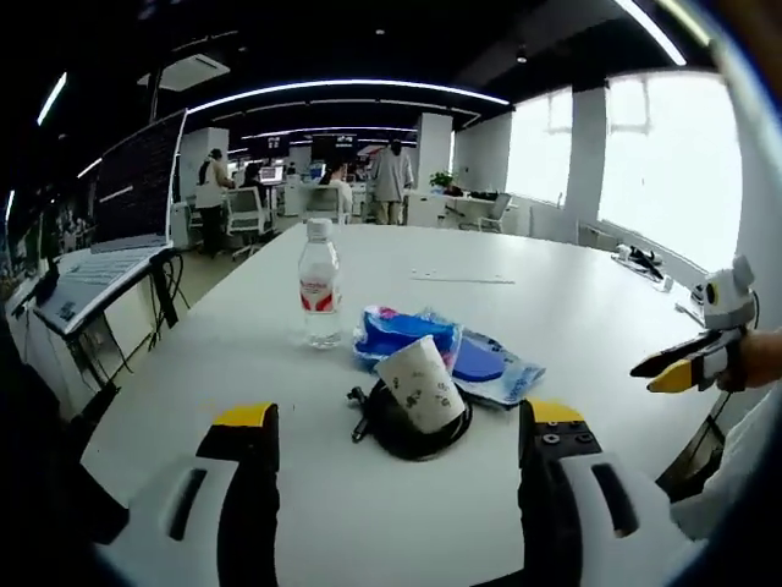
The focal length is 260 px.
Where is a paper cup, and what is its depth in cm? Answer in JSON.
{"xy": [413, 372], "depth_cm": 21.7}
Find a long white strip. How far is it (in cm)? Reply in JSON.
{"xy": [321, 82], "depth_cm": 304.4}
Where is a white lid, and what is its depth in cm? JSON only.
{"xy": [319, 226], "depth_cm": 28.7}
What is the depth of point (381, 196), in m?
2.732
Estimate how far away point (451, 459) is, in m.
0.209
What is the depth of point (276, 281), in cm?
53.9
